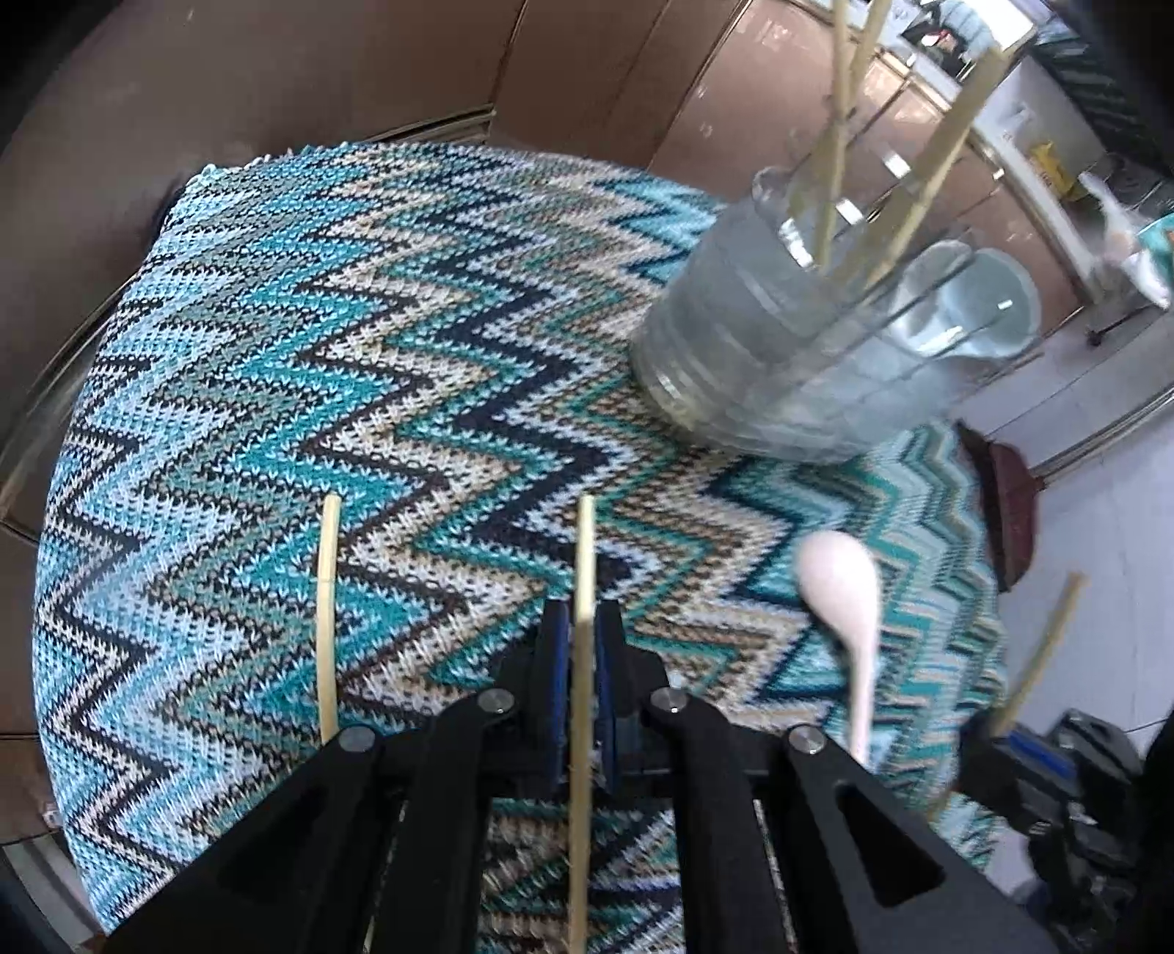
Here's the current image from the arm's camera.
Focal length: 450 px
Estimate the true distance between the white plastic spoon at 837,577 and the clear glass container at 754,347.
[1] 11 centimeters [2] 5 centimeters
[1]
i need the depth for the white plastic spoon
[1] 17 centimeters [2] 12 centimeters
[1]
